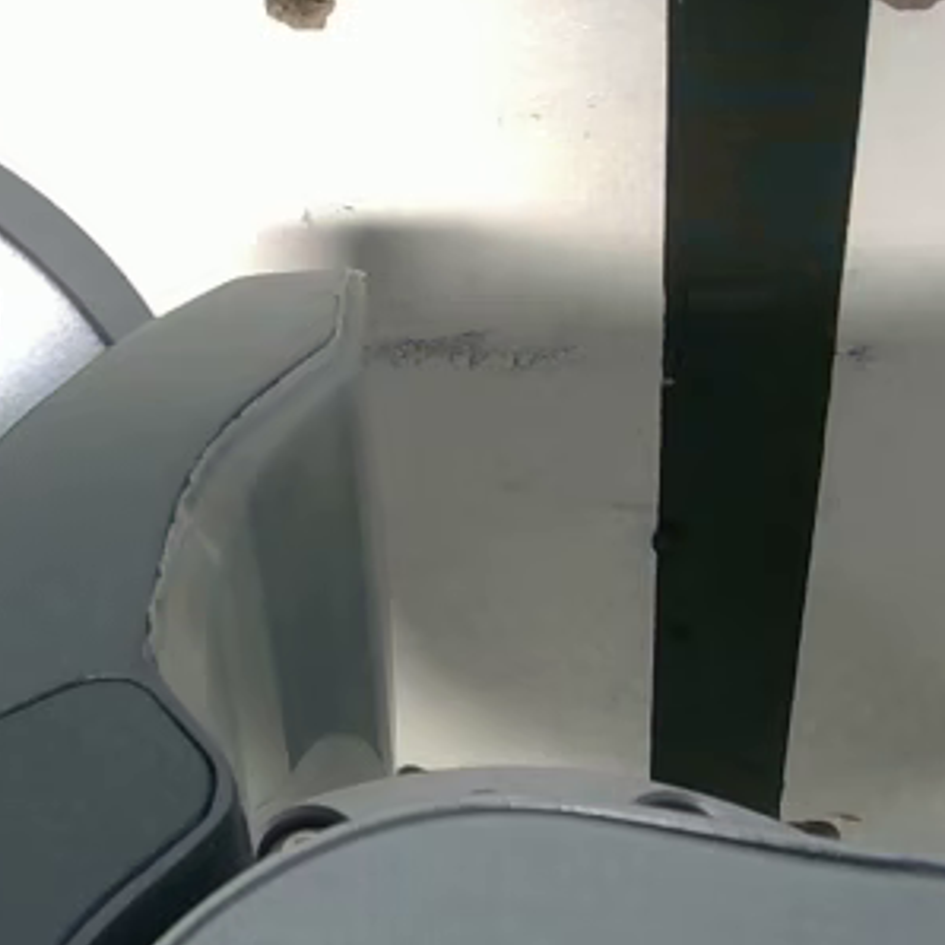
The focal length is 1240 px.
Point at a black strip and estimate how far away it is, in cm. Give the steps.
Position in the image: (762, 318)
Opposite edges: (664, 320), (835, 338)
Apparent size = sqrt((835 - 664)^2 + (338 - 320)^2) = 172 px
Actual size ≈ 2.0 cm
Distance from the camera = focal length * actual size / apparent size = 1240 * 2.0 / 172 = 14.4 cm
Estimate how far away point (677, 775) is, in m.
0.196
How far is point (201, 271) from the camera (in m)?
0.165
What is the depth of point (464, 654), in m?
0.193
